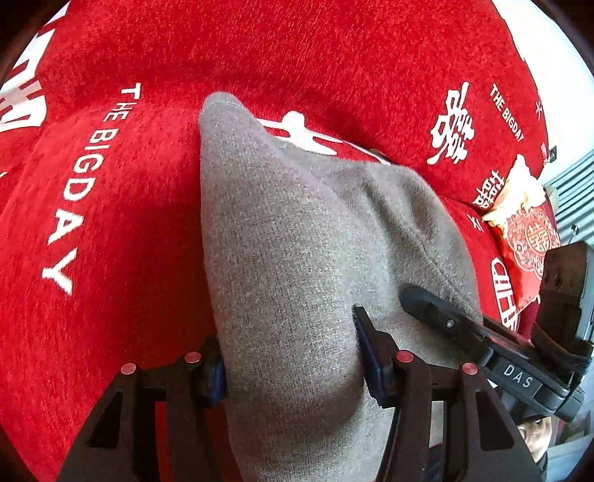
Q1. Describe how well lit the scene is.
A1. The scene is brightly lit, with the fabrics clearly visible.

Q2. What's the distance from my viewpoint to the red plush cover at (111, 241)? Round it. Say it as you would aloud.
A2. Twelve centimetres

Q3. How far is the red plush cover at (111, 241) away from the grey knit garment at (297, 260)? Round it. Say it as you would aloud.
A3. Thirteen centimetres

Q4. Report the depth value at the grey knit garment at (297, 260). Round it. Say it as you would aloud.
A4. Ten centimetres

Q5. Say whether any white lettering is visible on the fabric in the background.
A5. Yes, there is.

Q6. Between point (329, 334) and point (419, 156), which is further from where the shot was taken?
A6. Point (419, 156)

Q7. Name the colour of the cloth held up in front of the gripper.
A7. The cloth is grey.

